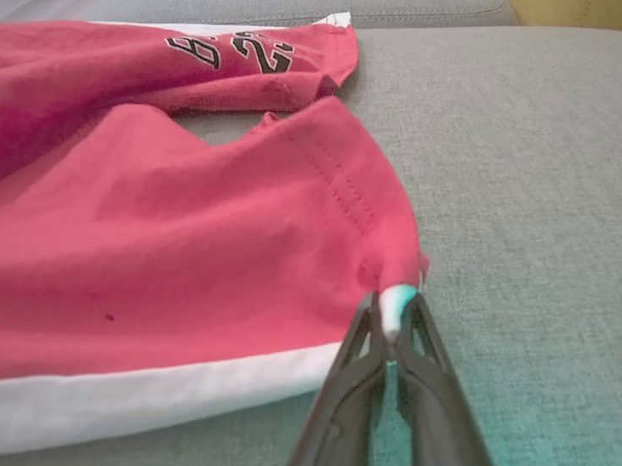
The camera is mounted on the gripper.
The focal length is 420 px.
[request] Need depth of the shorts at (98, 229) from the camera. Use centimeters. Answer in JSON.
[reply] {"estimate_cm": 14.8}
[request] How far are the shorts at (98, 229) and pixel (522, 241) from each other? Use centimeters. Answer in JSON.
[reply] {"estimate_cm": 14.5}
[request] Verify: pixel (446, 154) has smaller depth from the camera than pixel (573, 217). Answer in JSON.
[reply] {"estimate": false}
[request] Which of pixel (578, 389) and pixel (522, 241) is the camera farther from? Answer in JSON.
[reply] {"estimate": "pixel (522, 241)"}
[request] Roughly how much farther back than pixel (266, 286) is pixel (54, 193)? Use centimeters. Answer in JSON.
[reply] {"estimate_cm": 3.9}
[request] What's the straight distance from pixel (573, 217) over to pixel (446, 154)? Use centimeters. Answer in JSON.
[reply] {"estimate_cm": 6.3}
[request] Please tell me the depth of pixel (243, 282) as seen from the camera. Use centimeters. Answer in JSON.
[reply] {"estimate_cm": 13.1}
